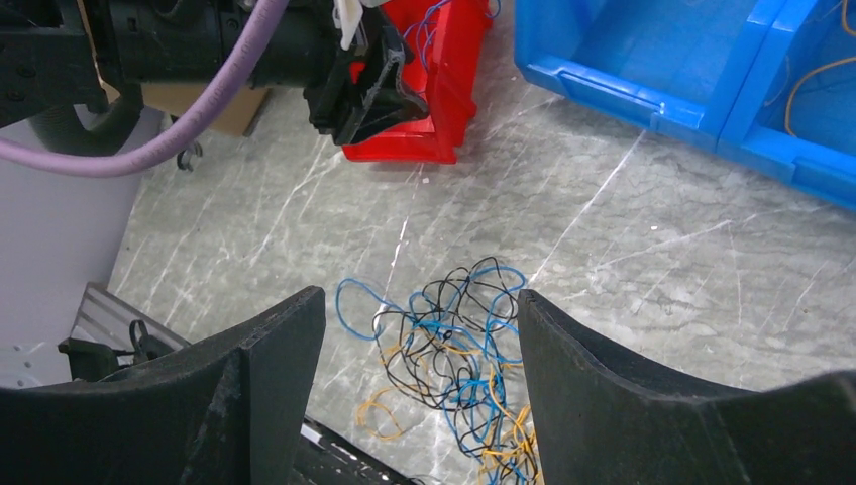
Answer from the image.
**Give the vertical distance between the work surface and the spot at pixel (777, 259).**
0.0 inches.

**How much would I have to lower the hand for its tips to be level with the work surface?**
8.5 inches.

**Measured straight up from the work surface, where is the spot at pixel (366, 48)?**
6.9 inches.

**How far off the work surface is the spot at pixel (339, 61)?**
6.9 inches.

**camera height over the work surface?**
13.6 inches.

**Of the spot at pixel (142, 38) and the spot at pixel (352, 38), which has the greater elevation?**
The spot at pixel (142, 38).

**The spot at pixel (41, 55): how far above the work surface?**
11.0 inches.

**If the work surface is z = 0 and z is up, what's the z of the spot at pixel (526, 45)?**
2.7 inches.

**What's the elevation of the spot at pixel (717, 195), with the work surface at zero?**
0.0 inches.

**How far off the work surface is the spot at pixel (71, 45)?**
10.8 inches.

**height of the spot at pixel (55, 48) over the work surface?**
10.9 inches.

